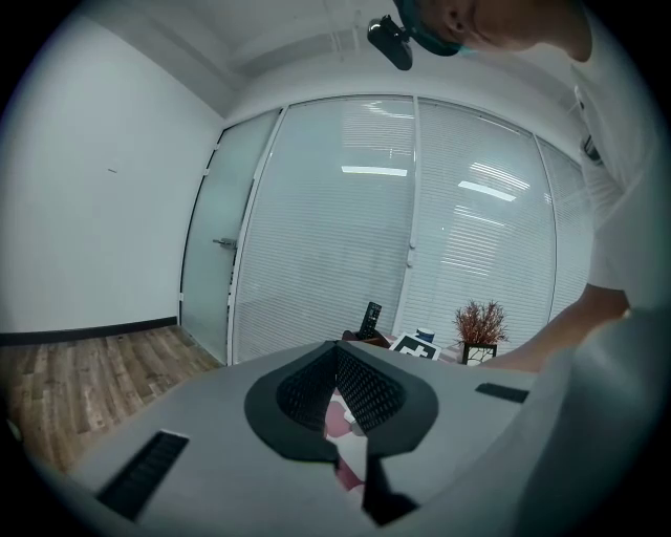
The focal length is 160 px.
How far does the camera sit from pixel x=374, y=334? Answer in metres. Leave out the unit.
0.442
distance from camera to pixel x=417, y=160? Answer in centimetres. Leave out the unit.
77.4
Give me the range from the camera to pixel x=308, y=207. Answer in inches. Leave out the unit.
37.0
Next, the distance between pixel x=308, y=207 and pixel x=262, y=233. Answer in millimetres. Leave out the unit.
376
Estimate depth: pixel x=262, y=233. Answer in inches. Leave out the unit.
40.5
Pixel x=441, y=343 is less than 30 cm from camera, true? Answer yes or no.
no
